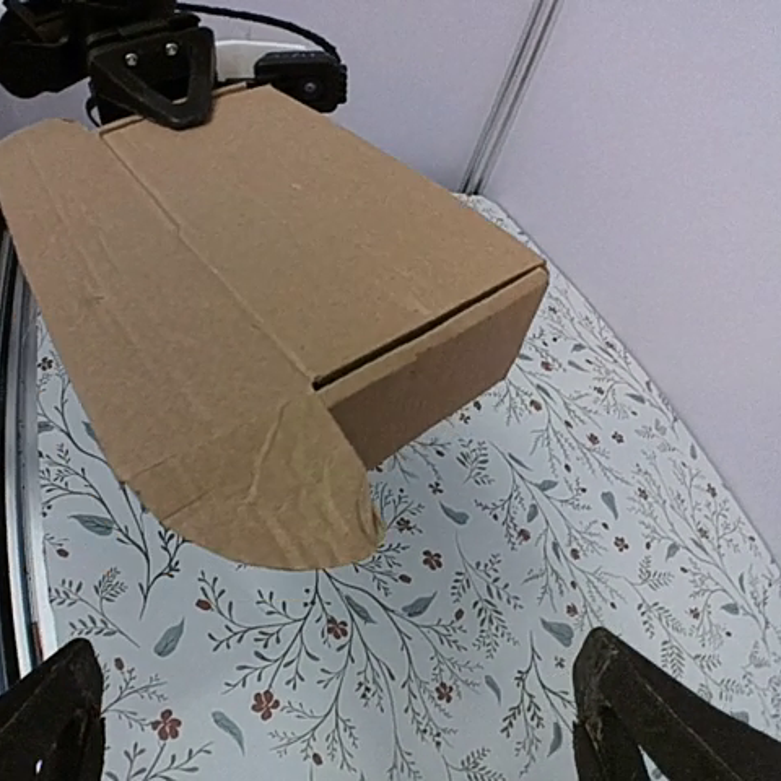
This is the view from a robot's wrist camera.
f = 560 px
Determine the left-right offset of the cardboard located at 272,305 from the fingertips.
left: 16 millimeters

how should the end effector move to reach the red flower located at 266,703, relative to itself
left: 41 millimeters, down: 223 millimeters, forward: 135 millimeters

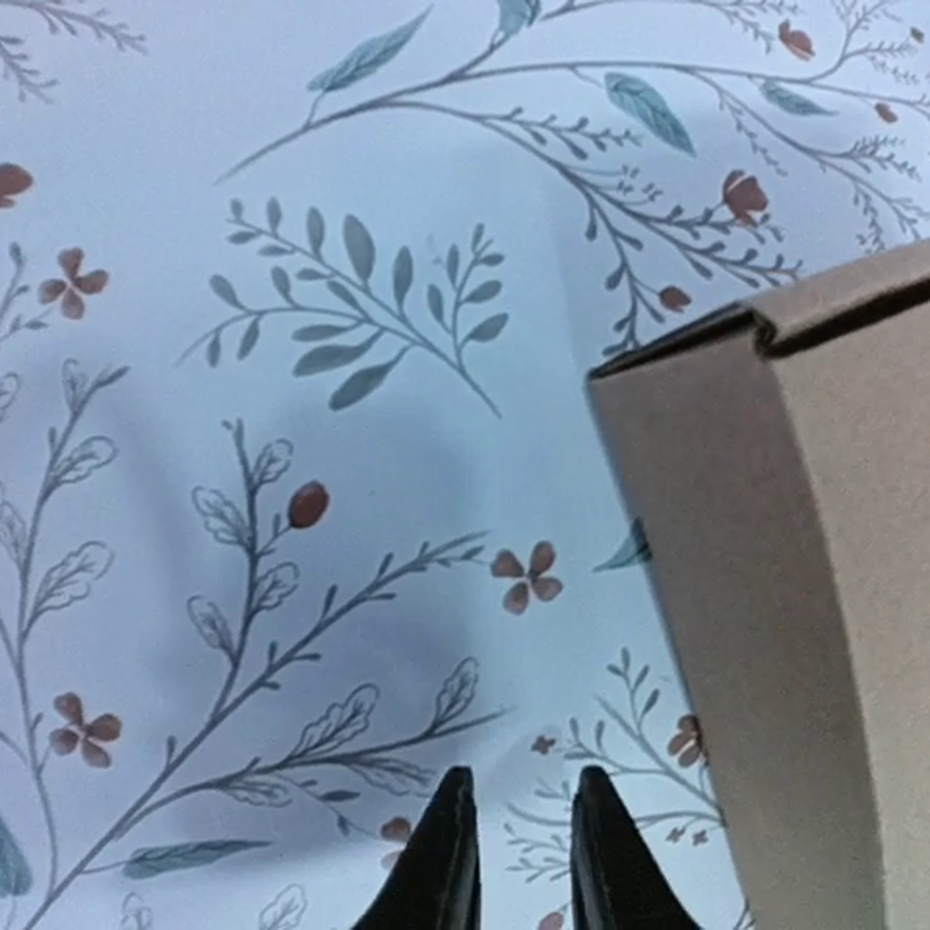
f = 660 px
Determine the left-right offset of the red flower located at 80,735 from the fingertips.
left: 77 millimeters

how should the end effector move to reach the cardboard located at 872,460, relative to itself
right: 40 millimeters, up: 57 millimeters, forward: 0 millimeters

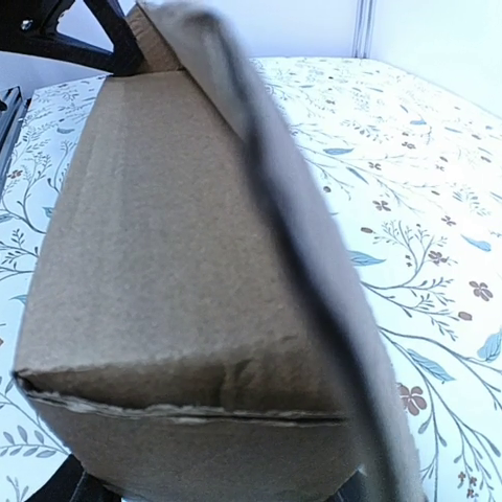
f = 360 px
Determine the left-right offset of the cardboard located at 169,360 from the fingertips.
left: 5 millimeters

